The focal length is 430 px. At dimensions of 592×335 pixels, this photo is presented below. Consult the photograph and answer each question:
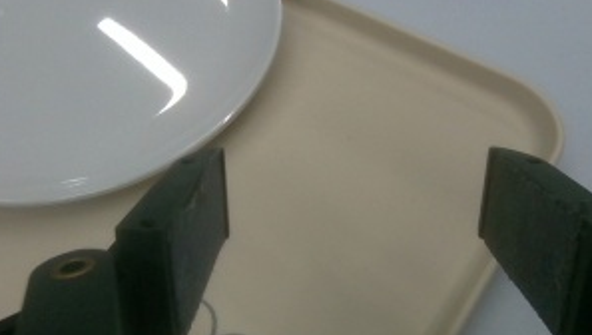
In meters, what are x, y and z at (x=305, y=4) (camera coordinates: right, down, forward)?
(0.006, -0.098, 0.258)

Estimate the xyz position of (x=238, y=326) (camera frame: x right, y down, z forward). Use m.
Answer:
(-0.021, 0.058, 0.162)

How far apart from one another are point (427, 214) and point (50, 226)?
0.16 metres

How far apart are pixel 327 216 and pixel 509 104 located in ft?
0.35

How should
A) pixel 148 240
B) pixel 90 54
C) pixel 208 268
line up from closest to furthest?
pixel 148 240
pixel 208 268
pixel 90 54

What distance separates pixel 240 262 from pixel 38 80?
15.8 cm

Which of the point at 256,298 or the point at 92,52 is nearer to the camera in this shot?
the point at 256,298

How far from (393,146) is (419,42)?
6.7 centimetres

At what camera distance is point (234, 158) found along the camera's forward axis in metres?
0.20

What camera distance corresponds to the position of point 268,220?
0.18 metres

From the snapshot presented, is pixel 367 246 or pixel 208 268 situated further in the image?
pixel 367 246

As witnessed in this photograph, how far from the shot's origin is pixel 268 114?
217 millimetres

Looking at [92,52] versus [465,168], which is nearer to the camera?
[465,168]

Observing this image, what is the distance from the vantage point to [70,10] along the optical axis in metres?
0.27

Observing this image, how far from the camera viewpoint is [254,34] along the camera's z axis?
24.9cm

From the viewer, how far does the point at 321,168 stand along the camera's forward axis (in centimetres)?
19.7

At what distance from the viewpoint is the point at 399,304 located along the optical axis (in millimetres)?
162

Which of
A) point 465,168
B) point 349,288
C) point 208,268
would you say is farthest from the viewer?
point 465,168

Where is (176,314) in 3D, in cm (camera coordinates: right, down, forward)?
(-1.9, 2.4, 7.2)

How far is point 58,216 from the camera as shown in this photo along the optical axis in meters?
0.19

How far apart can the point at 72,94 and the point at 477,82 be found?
21.1 cm

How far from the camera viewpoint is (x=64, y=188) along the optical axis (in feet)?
0.65

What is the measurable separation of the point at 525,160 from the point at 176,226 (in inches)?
2.91
